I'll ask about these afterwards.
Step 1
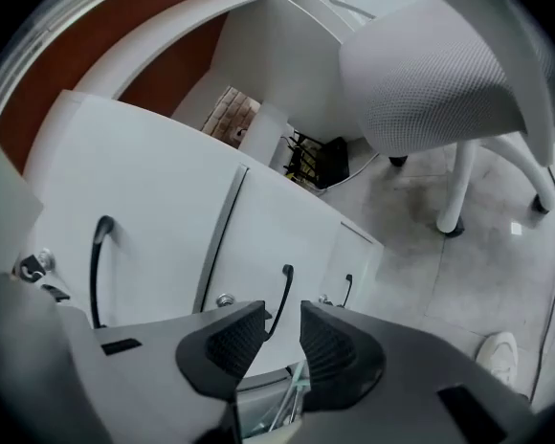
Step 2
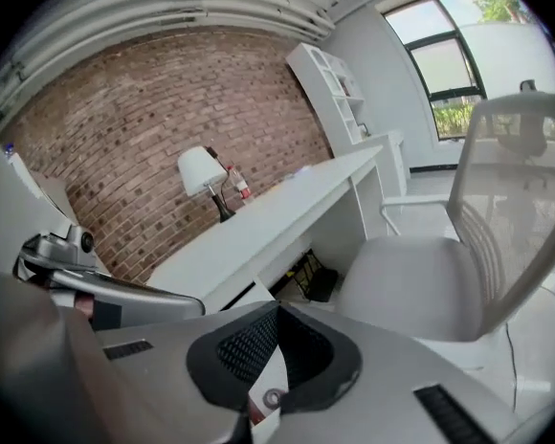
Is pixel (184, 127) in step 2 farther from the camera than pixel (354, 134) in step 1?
Yes
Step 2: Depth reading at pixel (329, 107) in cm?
117.4 centimeters
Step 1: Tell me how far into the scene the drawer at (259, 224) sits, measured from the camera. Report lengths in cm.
16.0 centimeters
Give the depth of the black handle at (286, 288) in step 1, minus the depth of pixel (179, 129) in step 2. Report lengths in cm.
-56.9 centimeters
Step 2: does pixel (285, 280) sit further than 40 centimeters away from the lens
Yes
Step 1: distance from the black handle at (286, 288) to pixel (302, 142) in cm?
90.7 centimeters
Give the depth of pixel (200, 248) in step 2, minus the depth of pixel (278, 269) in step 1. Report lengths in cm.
31.7 centimeters
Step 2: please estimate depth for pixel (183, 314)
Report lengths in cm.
10.1 centimeters
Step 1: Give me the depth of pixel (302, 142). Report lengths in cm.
84.7 centimeters
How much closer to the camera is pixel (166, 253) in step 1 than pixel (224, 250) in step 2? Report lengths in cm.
24.7 centimeters
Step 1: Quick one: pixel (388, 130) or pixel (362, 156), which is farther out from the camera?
Pixel (362, 156)
